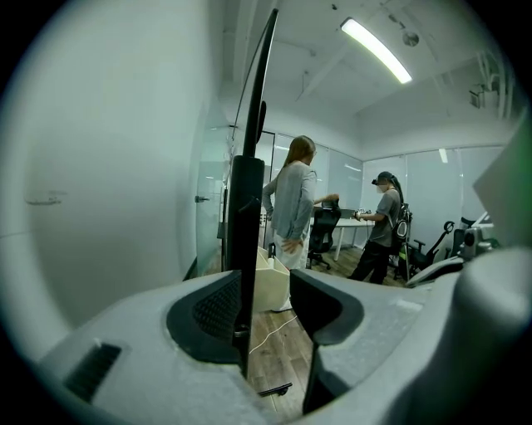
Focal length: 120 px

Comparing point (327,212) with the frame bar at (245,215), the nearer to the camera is the frame bar at (245,215).
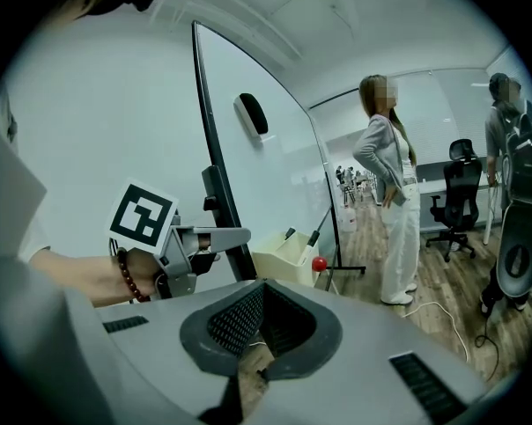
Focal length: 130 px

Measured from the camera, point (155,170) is 59 cm away.
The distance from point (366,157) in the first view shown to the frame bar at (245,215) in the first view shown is 388 cm.
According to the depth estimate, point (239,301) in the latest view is 8 cm from the camera.
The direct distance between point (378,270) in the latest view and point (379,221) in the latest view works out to 152 cm.
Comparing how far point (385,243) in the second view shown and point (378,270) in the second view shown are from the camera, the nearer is point (378,270) in the second view shown.
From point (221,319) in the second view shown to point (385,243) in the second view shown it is 238 cm.
